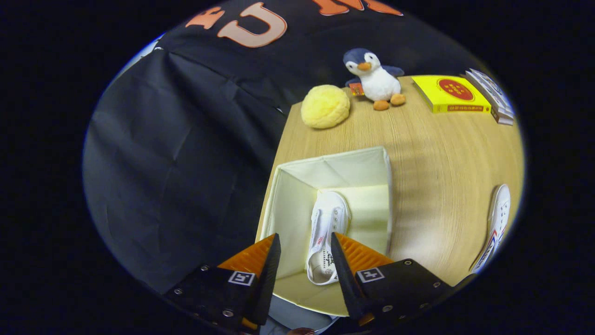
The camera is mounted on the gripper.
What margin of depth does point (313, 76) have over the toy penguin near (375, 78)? Point (313, 76) is farther by 32.9 cm.
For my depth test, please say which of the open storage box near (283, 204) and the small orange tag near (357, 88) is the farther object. That would be the small orange tag.
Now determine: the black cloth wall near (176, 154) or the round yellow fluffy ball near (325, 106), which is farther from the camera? It's the black cloth wall.
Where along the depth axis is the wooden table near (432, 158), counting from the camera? The camera is 25.2 cm from the wooden table near (432, 158).
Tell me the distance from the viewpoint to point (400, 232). Around 24.3 cm.
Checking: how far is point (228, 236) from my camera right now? Roughly 83.6 cm from the viewpoint.
